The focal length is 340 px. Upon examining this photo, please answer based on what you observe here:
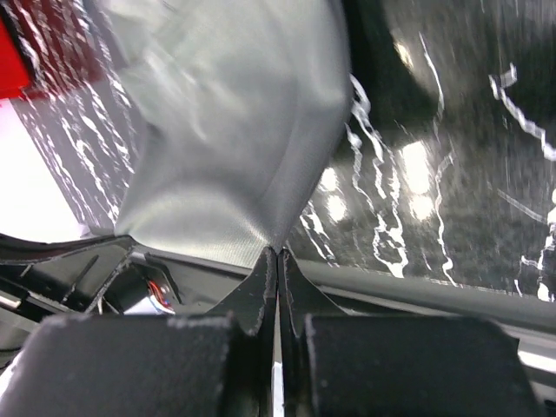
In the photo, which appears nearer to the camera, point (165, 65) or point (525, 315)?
point (525, 315)

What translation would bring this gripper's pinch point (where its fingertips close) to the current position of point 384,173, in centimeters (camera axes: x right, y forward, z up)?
(6.5, 6.1, 4.3)

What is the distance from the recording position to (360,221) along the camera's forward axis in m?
0.241

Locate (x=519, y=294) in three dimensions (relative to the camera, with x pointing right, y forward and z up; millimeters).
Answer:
(136, 192, -47)

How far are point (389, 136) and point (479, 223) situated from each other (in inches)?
2.74

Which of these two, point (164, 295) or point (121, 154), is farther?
point (164, 295)

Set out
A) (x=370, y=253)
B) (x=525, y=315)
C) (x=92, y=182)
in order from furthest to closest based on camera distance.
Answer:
(x=92, y=182), (x=370, y=253), (x=525, y=315)

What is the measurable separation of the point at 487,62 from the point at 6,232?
0.866 metres

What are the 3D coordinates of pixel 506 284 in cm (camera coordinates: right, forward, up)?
(12.9, 19.3, -4.2)

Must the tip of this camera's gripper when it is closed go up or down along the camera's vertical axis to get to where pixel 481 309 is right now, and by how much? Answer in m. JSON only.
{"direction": "down", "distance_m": 0.043}

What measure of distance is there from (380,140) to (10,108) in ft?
2.556

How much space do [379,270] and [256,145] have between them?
0.131 metres

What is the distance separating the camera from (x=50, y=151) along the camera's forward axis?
0.631 m

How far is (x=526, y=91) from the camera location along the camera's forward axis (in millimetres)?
148

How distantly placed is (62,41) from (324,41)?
0.371m

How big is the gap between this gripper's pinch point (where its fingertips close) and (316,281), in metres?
0.170

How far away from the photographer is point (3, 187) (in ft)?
2.245

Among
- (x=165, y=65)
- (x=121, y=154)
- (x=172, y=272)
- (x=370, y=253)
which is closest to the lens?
(x=370, y=253)

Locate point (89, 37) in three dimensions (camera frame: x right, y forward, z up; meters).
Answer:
(-0.206, 0.359, 0.186)

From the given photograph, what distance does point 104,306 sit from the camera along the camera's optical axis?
20.58 inches

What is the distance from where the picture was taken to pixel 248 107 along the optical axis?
9.85 inches

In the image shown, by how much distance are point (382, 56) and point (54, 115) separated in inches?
21.71

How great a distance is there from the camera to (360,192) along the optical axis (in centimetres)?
22.9

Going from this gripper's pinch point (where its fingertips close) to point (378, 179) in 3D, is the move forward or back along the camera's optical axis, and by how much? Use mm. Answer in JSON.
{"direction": "forward", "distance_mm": 66}

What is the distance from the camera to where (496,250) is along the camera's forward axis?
188 millimetres

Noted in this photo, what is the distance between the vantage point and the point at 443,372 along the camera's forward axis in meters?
0.031

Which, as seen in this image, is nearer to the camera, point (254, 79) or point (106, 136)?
point (254, 79)
